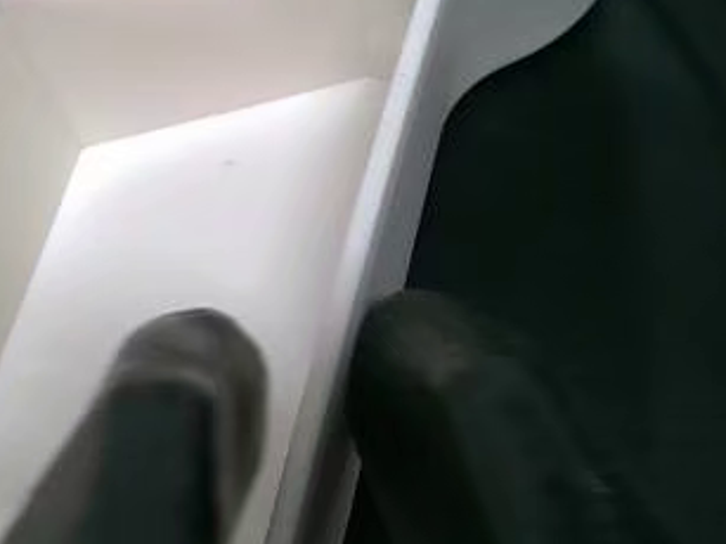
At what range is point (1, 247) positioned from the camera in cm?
14.1

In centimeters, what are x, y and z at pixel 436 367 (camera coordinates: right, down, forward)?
(0.6, 0.8, 7.8)

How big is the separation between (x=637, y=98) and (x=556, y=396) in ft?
0.299

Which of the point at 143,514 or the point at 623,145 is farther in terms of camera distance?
the point at 623,145

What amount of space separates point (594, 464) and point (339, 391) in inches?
1.13

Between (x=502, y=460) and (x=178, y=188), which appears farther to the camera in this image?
(x=178, y=188)

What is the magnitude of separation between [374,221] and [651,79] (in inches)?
3.00

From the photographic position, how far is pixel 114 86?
0.489 feet

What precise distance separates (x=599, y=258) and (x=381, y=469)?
6.8cm

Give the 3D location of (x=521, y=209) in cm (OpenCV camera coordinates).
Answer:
(2.3, -0.9, 14.9)

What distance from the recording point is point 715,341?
0.133 metres

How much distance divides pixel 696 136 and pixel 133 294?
0.284ft

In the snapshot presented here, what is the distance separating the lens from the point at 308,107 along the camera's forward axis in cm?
15.0

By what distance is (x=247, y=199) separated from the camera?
146 millimetres

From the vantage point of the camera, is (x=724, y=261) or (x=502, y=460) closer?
(x=502, y=460)

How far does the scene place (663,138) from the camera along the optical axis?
5.95 inches

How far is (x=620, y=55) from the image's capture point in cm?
16.0

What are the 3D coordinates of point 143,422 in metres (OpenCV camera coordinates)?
(-0.016, 0.011, 0.070)

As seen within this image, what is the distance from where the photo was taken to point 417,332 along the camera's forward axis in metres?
0.083

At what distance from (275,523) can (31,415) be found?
6.5 cm

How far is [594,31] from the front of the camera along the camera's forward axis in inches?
6.42
